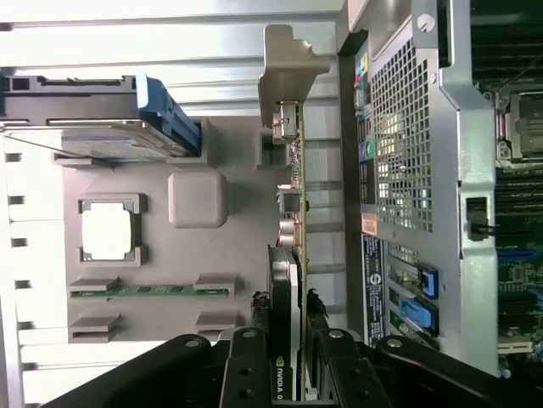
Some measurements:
Operator: From where this photo was taken, how far away is point [13, 216]?
Robot: 31.3cm
Operator: Would you say point [381, 48] sits under 50cm away from the camera?
Robot: Yep
Operator: Give the depth of point [371, 26] relative to the camera.
Robot: 25.2cm
Operator: Out of point [106, 337] and point [434, 36], which one is the farther away?
Robot: Point [106, 337]
Operator: Depth reading at point [103, 258]?
Robot: 29.7cm
Operator: Report the depth value at point [510, 299].
Robot: 30.7cm
